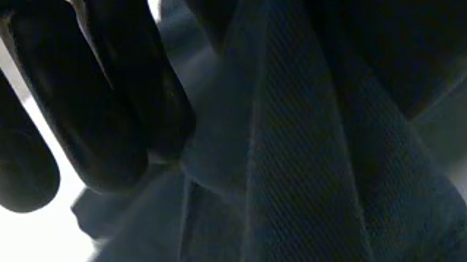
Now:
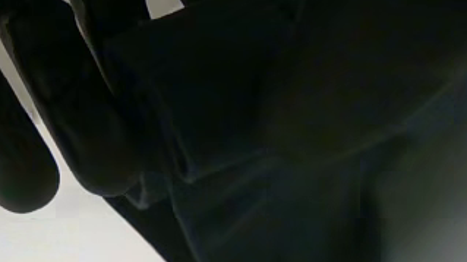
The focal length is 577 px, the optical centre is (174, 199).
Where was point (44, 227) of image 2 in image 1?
[10, 256]
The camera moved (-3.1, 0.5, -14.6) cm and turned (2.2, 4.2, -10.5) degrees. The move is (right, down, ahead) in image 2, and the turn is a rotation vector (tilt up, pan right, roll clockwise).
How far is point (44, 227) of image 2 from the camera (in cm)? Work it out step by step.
Same point in image 1: (10, 256)
Lens distortion: small
Without the rotation = (10, 256) rotated by (-2.2, -4.2, 10.5) degrees = (-47, 244)
Shift in x = -47 - 44 = -91 px
Pixels from centre = -47 - 174 = -221 px
Depth = (focal length · move right - pixels from centre · move ahead) / shift = (577 · (-3.1) - (-221) · (-14.6)) / (-91) = (-1788.7 - 3226.6) / (-91) = -5015.3 / (-91) = 55.1 cm
